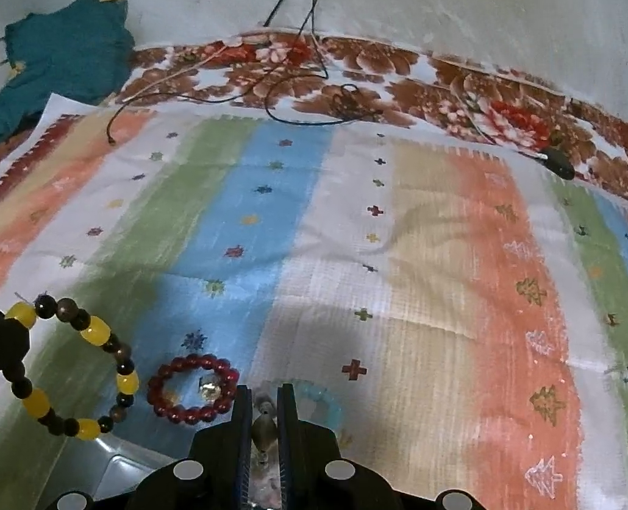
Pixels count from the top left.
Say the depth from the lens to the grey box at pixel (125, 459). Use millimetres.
Maybe 214 millimetres.
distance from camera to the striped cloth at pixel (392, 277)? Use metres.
The camera is 0.370 metres from the striped cloth at pixel (392, 277).
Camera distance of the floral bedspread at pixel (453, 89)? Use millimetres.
The depth is 729 millimetres.
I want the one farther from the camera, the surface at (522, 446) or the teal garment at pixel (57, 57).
That's the teal garment at pixel (57, 57).
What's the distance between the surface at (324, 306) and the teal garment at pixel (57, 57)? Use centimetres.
It's about 92.1 centimetres.
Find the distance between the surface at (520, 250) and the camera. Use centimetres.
Roughly 42.6 centimetres.
